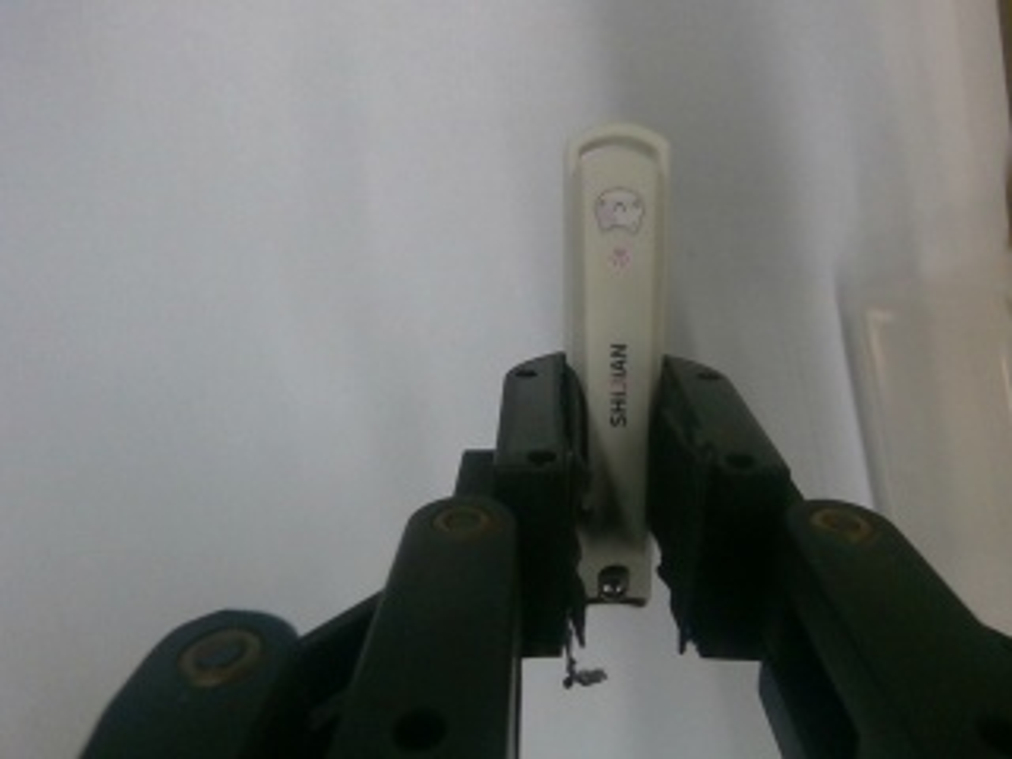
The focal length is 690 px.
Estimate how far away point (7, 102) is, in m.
0.173
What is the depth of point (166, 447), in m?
0.190
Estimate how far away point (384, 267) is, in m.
0.194
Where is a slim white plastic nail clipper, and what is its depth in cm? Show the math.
Location: (618, 339)
Edge pixels: (618, 124), (618, 602)
Span in the image = 602 - 124 = 478 px
Actual span ~ 6.3 cm
Distance from the camera = focal length * actual span / span in the image = 690 * 6.3 / 478 = 9.1 cm
